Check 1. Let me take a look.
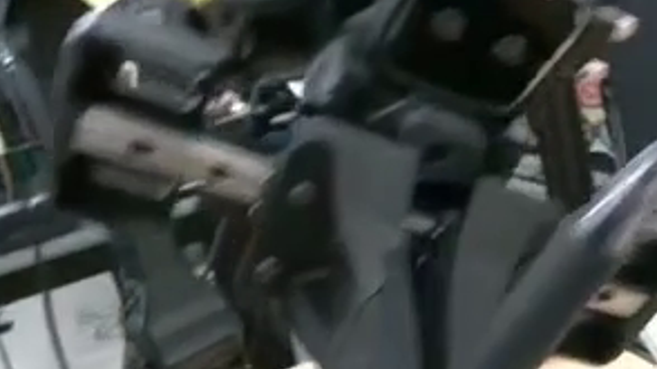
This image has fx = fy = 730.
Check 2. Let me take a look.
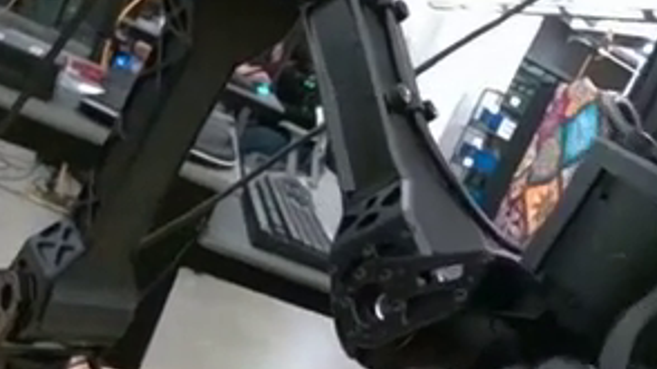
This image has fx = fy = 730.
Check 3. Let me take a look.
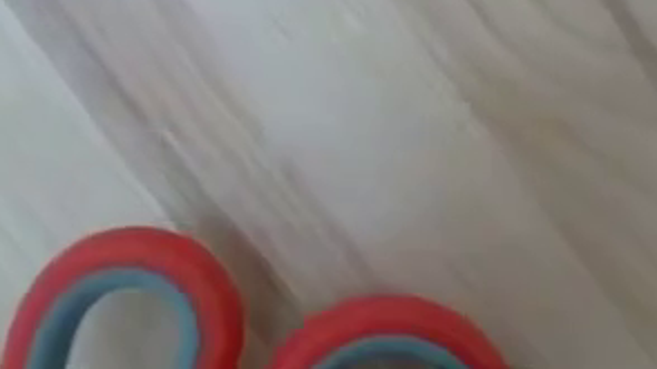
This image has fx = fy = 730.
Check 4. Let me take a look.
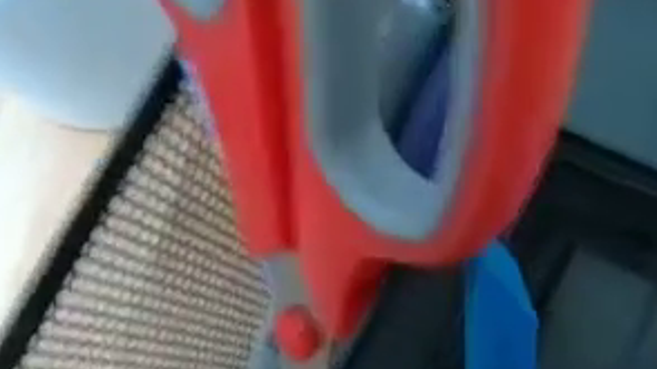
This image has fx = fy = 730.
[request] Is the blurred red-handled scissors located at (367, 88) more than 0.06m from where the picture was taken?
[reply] yes
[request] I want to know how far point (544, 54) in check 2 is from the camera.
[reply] It's about 4.268m away.
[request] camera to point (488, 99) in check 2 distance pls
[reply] It's roughly 4.381m from the lens.
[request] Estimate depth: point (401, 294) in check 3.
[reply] Close to 0.095m.
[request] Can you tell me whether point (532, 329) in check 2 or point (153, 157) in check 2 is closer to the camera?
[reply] I'd say point (532, 329) in check 2.
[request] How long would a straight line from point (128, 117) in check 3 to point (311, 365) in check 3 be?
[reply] Best guess: 0.041m.
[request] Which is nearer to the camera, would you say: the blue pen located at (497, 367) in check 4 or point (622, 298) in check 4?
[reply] The blue pen located at (497, 367) in check 4 is closest.
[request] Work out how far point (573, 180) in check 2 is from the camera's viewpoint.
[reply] That's 0.262m.
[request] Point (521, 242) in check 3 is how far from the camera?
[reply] About 0.091m.
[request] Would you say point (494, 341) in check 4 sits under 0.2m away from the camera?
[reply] yes
